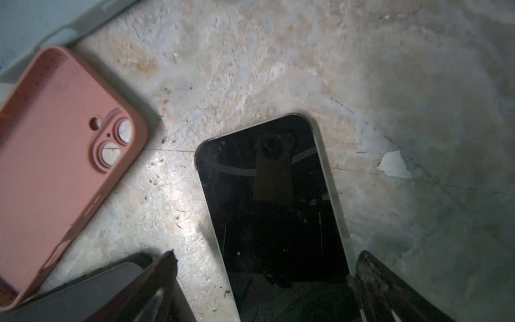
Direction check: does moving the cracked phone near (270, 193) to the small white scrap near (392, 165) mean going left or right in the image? right
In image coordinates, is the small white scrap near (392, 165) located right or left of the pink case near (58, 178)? right
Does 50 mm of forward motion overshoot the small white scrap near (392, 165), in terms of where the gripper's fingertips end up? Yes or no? Yes
